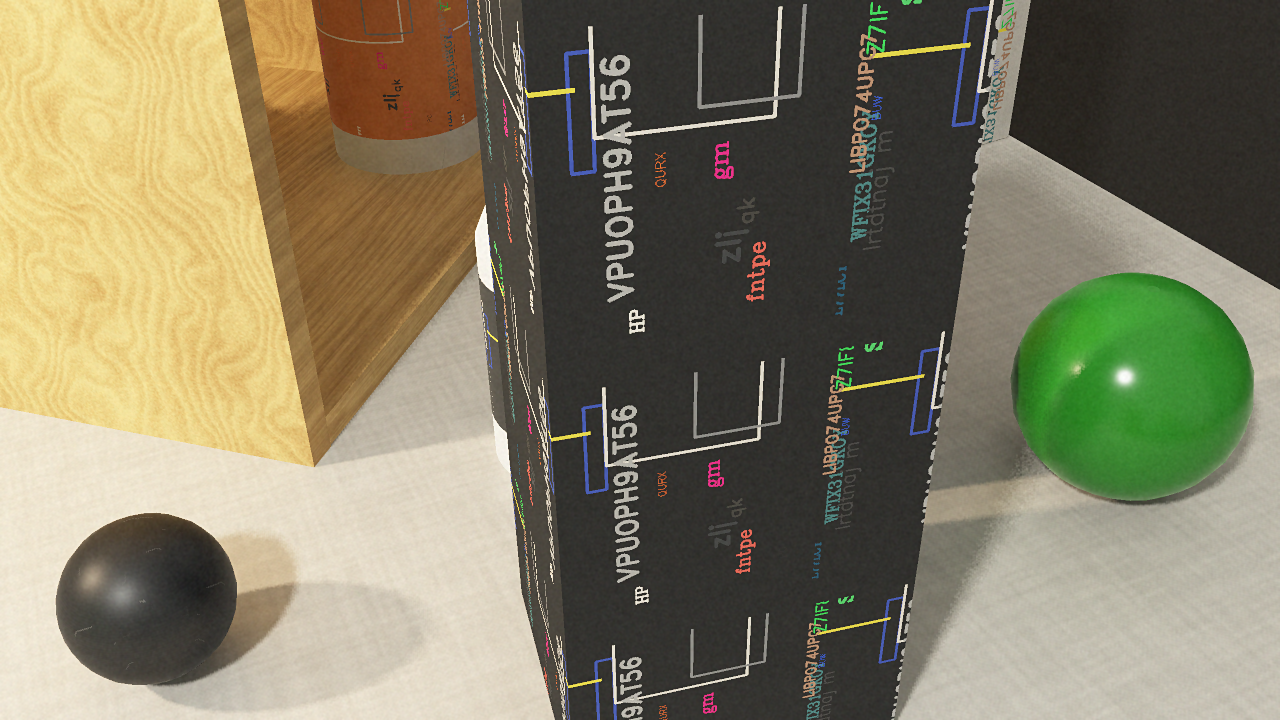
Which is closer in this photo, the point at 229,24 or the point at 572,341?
the point at 572,341

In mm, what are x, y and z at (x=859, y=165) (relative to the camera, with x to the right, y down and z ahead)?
(35, -31, 201)

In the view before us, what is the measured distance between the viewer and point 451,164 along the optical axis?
0.51 metres

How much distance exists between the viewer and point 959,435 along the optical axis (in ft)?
1.23

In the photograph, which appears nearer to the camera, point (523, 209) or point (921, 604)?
point (523, 209)

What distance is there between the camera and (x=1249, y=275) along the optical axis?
0.45m

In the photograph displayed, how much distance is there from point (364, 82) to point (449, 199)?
5.5 cm

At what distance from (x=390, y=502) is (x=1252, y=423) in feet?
0.84

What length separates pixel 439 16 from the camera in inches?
18.72

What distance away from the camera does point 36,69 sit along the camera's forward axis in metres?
0.32

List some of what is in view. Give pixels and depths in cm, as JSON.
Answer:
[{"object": "ball", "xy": [146, 599], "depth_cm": 27.8}]

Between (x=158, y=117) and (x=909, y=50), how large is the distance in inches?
7.95

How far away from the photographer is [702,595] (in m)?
0.25

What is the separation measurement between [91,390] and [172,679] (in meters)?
0.12

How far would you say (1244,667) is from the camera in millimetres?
300

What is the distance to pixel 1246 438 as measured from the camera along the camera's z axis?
373 mm

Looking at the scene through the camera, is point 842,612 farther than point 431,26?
No

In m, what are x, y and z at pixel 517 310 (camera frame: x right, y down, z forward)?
(-0.023, -0.009, 0.234)
